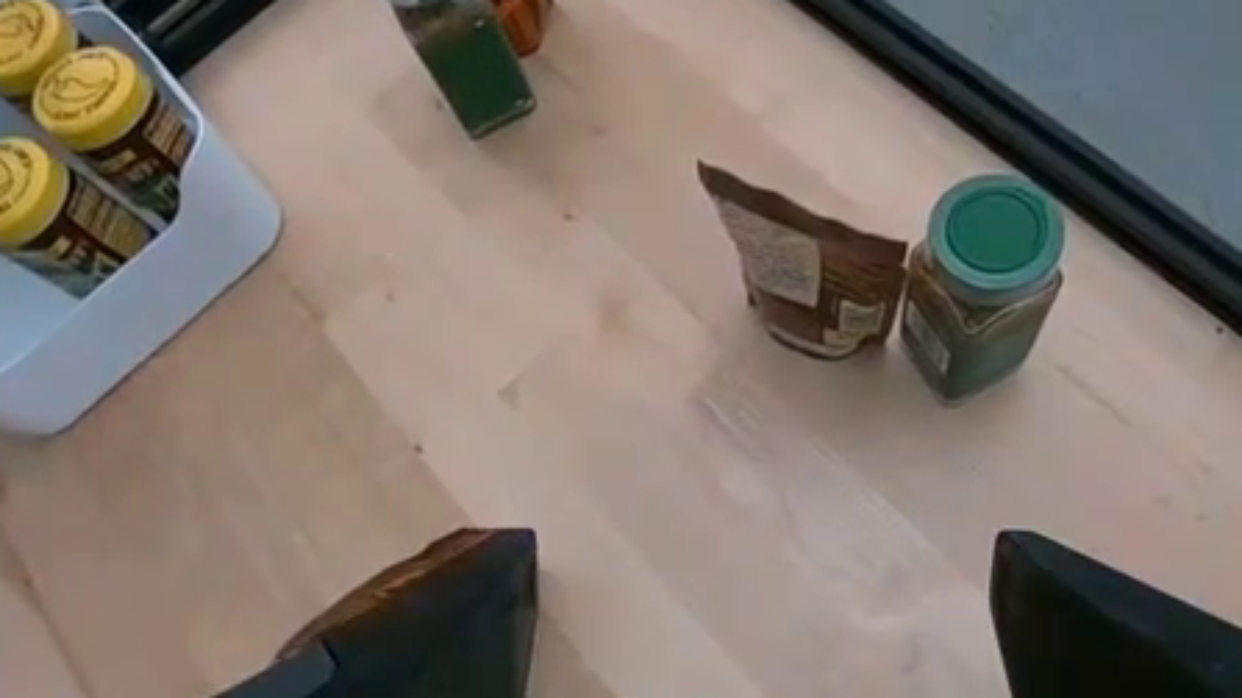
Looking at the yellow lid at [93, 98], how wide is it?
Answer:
About 4.7 centimetres
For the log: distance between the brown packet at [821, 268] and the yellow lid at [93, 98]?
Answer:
About 32.3 centimetres
